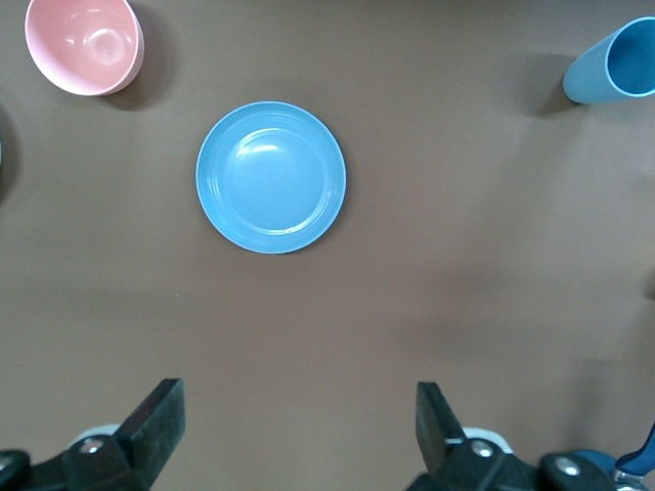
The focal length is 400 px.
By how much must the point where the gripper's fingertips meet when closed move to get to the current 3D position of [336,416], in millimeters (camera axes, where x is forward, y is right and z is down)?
(443, 20, 201)

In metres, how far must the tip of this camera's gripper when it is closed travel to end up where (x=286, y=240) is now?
0.395

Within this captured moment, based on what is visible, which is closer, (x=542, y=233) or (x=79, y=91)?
(x=79, y=91)

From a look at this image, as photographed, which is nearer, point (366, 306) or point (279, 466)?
point (366, 306)

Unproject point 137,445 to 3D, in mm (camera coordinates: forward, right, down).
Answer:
(114, -56, 58)

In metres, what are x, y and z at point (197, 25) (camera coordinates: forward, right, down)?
(0.514, -0.174, -0.291)

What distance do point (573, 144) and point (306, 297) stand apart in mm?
422

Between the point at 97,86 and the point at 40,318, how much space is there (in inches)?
13.88

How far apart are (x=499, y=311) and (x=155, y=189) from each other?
0.522 meters

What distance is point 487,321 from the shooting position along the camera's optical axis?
0.575 m

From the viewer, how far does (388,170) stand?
1.776 feet

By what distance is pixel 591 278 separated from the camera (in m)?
0.561

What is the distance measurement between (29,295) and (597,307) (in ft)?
2.737

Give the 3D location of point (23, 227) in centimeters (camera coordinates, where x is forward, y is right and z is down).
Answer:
(56.5, -44.3, -2.8)

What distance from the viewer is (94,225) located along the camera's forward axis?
0.563 metres

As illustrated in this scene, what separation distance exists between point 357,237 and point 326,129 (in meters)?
0.153

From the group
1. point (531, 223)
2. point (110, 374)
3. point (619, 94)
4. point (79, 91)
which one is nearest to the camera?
point (619, 94)

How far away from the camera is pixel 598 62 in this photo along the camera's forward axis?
441 mm

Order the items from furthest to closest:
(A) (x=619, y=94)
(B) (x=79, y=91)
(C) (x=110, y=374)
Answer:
(C) (x=110, y=374)
(B) (x=79, y=91)
(A) (x=619, y=94)

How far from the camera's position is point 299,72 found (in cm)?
52.2

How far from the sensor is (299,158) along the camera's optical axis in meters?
0.537

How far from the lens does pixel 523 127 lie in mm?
527

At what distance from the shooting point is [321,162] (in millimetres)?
535

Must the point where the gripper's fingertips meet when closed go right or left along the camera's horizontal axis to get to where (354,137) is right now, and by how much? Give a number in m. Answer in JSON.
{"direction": "right", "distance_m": 0.044}

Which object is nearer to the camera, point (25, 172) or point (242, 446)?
point (25, 172)

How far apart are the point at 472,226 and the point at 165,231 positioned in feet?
1.421

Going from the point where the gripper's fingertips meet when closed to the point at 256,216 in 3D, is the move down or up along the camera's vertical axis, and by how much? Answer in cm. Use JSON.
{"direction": "up", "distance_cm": 10.3}
